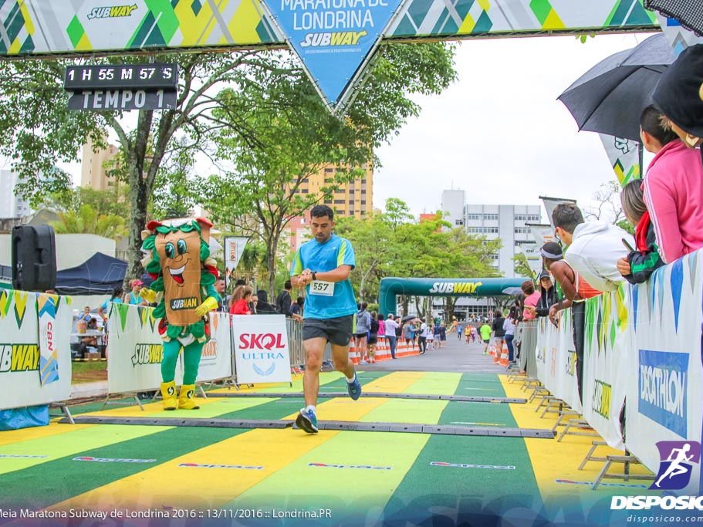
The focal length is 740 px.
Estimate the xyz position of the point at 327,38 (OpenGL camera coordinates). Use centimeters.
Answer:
(-30, 281, -923)

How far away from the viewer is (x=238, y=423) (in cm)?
656

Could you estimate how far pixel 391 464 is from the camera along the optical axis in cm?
466

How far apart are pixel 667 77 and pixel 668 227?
0.93 metres

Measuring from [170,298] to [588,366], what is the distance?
15.5 ft

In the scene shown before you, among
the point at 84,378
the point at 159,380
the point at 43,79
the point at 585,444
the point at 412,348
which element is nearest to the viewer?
the point at 585,444

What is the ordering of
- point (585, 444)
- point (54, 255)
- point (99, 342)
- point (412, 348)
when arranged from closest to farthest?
1. point (585, 444)
2. point (54, 255)
3. point (99, 342)
4. point (412, 348)

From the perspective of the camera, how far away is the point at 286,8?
9218mm

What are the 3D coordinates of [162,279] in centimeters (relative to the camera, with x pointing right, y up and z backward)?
(-218, -19, -855)

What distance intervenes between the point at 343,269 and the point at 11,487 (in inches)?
132

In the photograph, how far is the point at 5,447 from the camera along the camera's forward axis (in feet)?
17.9

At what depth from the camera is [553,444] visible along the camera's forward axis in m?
5.92

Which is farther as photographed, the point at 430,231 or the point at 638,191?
the point at 430,231

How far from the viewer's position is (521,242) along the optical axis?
31.9 meters

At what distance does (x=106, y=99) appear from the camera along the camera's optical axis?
9.29m

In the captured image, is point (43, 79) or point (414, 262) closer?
point (43, 79)

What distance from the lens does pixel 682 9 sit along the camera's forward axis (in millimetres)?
3357

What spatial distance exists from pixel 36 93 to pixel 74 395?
7986 mm

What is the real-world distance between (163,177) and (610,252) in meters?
19.8

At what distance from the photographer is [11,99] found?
15043 millimetres

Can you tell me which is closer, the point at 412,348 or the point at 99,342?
the point at 99,342

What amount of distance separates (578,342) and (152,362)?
5494 mm

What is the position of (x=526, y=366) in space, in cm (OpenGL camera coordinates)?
(327, -192, -1375)
